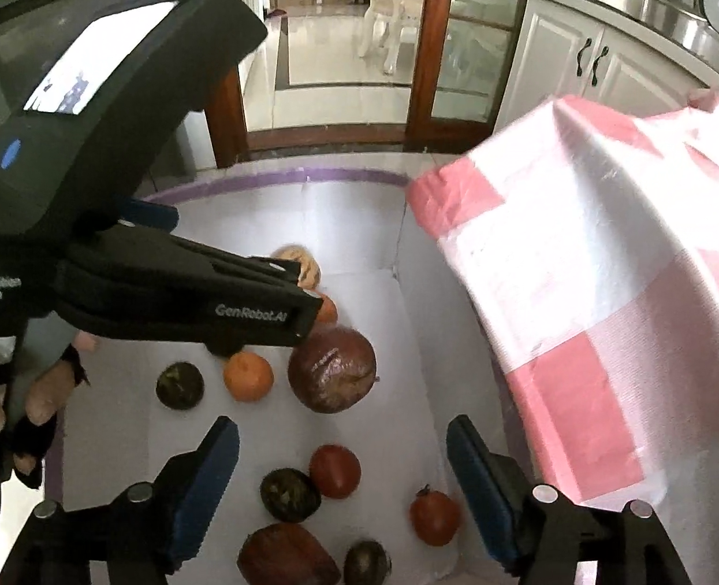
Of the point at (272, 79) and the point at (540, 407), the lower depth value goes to the point at (540, 407).
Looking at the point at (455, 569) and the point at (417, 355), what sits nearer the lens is the point at (455, 569).
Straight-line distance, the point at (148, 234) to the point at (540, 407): 131 millimetres.
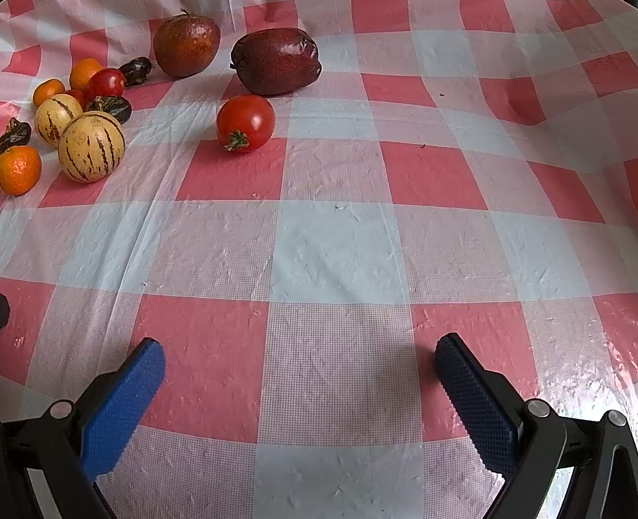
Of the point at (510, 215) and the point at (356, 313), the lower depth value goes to the point at (356, 313).
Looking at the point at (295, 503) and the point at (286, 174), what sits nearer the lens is the point at (295, 503).
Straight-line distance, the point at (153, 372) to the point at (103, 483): 53 millimetres.
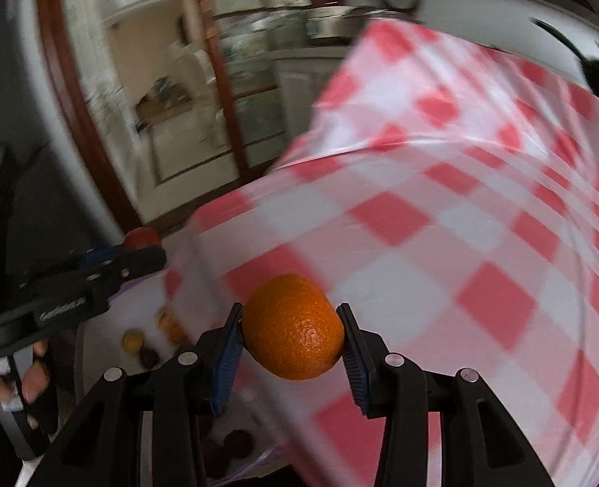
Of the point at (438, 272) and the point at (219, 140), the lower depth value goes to the point at (438, 272).
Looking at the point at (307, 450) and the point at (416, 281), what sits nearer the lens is the point at (307, 450).
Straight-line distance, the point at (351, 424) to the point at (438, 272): 115 millimetres.
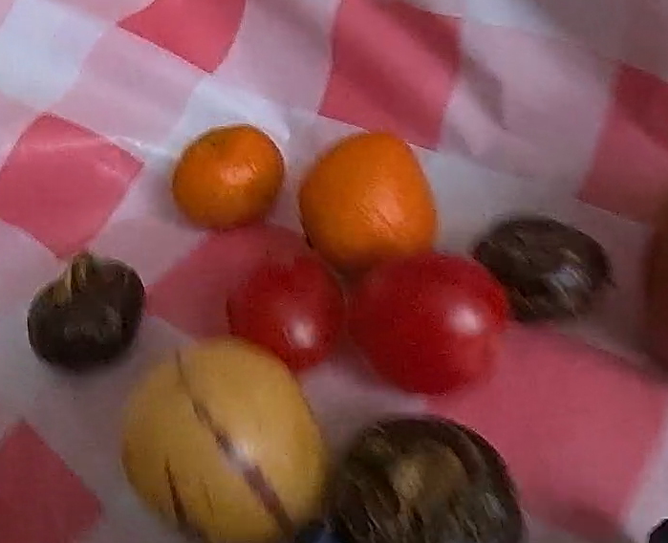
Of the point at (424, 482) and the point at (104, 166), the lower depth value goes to the point at (424, 482).
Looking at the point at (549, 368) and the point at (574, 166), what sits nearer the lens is the point at (549, 368).
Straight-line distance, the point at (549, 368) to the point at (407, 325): 45 millimetres.
